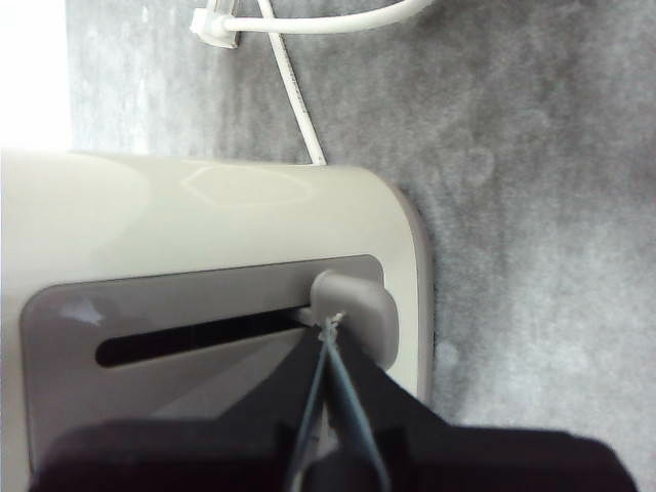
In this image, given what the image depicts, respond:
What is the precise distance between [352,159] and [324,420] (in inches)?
5.54

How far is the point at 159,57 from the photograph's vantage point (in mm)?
454

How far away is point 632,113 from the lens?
0.139m

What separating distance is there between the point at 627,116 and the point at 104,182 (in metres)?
0.151

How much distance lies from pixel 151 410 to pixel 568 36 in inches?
6.54

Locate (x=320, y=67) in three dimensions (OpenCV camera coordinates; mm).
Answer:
(-8, -93, 243)

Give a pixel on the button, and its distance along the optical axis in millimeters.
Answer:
(354, 301), 135 millimeters

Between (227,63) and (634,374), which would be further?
(227,63)

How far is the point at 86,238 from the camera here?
108 millimetres

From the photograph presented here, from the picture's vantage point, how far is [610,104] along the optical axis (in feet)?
0.469

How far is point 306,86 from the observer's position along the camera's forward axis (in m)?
0.252

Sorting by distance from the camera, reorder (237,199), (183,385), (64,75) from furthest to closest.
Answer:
(64,75) > (237,199) > (183,385)

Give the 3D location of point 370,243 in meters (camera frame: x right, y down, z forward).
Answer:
(0.012, 0.000, 0.163)

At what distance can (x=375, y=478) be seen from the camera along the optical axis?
75mm

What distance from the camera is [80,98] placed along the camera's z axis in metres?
0.749

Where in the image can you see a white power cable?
(297, 92)

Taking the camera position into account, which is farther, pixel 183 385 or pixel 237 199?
pixel 237 199

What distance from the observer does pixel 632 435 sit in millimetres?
145

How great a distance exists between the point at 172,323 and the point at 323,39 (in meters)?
0.179
